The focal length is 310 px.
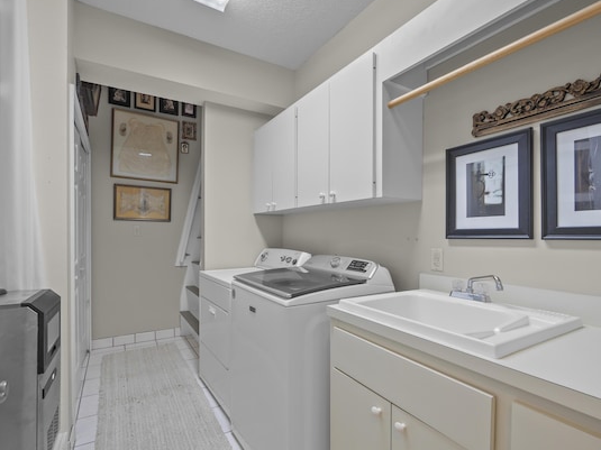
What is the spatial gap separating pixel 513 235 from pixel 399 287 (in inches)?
27.4

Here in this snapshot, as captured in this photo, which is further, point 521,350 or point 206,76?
point 206,76

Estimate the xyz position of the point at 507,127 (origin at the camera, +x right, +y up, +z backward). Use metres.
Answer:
(0.90, 0.43, -1.38)

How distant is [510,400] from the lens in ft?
2.47

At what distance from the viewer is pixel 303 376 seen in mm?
1413

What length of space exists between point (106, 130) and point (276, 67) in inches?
76.4

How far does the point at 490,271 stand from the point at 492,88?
841 millimetres

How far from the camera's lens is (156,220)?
3.51 metres

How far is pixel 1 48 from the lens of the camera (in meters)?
1.28

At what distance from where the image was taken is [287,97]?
112 inches

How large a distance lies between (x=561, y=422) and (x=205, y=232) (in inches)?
95.6

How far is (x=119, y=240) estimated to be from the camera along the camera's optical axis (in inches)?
131

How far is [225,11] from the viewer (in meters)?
2.12

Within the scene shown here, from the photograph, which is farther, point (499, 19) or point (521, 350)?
point (499, 19)

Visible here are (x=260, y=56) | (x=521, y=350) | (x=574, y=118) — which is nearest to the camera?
(x=521, y=350)

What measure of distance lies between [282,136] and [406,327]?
1777 mm

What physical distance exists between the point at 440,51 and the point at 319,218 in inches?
56.3

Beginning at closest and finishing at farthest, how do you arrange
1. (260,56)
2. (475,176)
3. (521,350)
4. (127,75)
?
(521,350), (475,176), (127,75), (260,56)

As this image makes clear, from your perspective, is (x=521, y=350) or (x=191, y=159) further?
(x=191, y=159)

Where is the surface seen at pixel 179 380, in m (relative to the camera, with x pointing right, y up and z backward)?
(-1.04, -1.34, -2.57)

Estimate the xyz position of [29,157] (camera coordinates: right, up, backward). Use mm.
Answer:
(-1220, 301, -1370)

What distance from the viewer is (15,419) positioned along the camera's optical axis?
3.47 ft

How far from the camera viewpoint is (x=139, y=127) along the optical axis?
339cm
